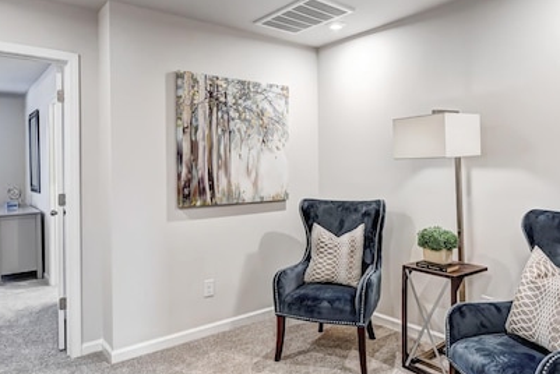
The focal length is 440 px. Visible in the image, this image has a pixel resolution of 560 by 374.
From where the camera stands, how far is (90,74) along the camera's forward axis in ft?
10.6

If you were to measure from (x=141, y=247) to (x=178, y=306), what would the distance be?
1.76ft

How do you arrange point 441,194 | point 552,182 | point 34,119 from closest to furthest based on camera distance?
1. point 552,182
2. point 441,194
3. point 34,119

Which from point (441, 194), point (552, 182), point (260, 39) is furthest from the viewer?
point (260, 39)

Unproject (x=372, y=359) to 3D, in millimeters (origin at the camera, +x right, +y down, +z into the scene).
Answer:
(624, 1152, 2997)

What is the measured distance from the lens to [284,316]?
9.89ft

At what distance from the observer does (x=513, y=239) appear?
2739 mm

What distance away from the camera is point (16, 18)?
2.94m

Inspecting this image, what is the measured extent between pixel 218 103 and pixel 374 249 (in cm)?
163

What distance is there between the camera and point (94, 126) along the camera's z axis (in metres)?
3.25

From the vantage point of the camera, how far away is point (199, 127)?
11.2ft

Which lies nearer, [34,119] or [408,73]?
[408,73]

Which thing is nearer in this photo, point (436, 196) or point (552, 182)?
point (552, 182)

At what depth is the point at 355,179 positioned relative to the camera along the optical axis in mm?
3836

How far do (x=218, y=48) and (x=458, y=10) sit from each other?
1.82 meters

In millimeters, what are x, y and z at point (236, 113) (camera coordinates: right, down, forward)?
(-341, -594, 3584)

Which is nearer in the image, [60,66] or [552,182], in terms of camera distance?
[552,182]

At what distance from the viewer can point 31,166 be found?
20.9 ft

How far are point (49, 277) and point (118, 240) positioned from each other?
9.23 feet

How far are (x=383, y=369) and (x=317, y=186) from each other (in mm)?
1806

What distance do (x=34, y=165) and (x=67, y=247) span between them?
11.5 ft

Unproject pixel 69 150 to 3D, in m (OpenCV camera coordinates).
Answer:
(-1.47, -0.26, 3.21)

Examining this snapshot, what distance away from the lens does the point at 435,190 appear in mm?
3188
